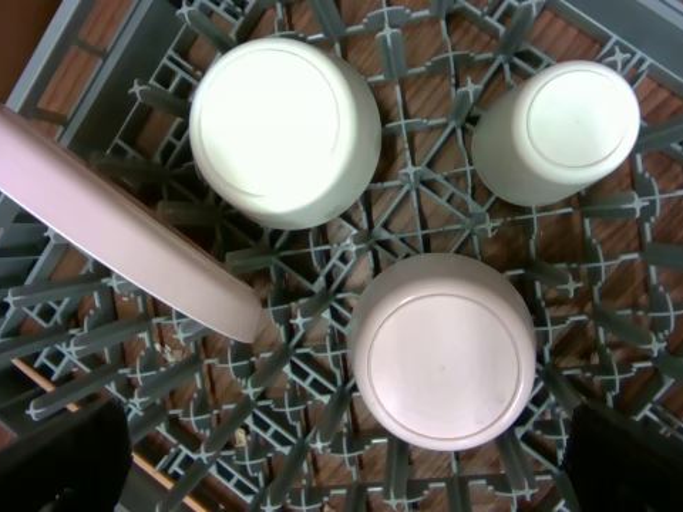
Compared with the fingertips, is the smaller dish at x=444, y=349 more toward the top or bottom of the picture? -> top
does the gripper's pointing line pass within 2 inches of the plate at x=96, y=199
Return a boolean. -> false
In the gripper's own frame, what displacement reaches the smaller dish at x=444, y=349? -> 2.0 inches right, 3.0 inches down, 5.1 inches forward
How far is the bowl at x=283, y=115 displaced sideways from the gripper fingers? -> 1.4 inches left
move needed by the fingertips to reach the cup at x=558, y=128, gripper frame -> 3.8 inches right, 1.4 inches up, 5.8 inches forward
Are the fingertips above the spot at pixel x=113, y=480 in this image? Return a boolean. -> true
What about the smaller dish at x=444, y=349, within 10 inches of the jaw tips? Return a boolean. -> true
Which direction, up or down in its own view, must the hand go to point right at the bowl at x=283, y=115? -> up
